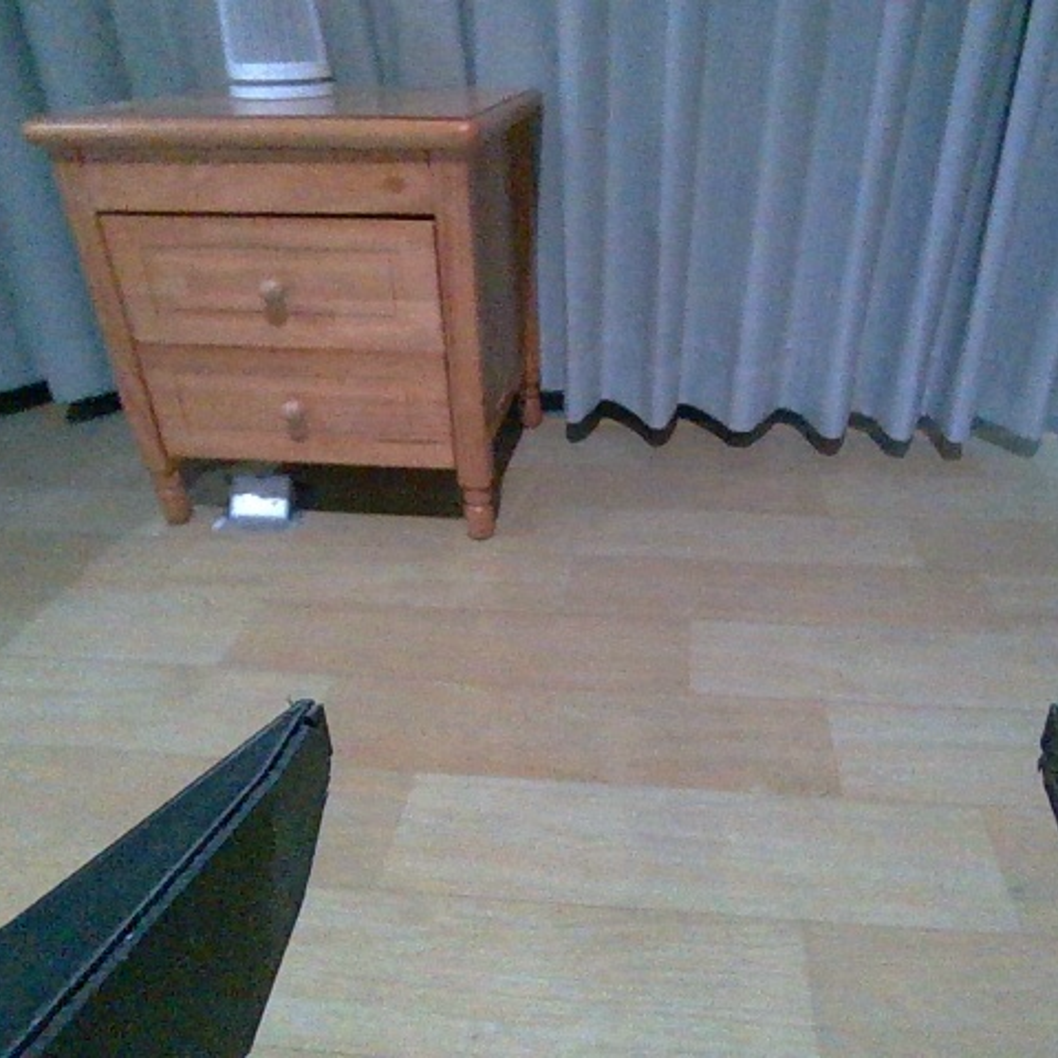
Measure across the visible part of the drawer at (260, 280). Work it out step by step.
Physical size: about 35.4 cm
Edges: (115, 275), (437, 287)
Apparent size = sqrt((437 - 115)^2 + (287 - 275)^2) = 322 px
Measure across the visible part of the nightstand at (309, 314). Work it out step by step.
Physical size: about 52.2 cm
Edges: (98, 314), (534, 314)
Apparent size = 534 - 98 = 436 px
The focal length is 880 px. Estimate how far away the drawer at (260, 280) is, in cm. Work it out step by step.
Depth = focal length * physical size / apparent size = 880 * 35.4 / 322 = 96.7 cm
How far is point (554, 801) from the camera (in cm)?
78.3
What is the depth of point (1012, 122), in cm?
96.8
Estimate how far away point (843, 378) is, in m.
1.15
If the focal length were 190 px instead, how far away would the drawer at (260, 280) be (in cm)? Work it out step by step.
Depth = focal length * physical size / apparent size = 190 * 35.4 / 322 = 20.9 cm
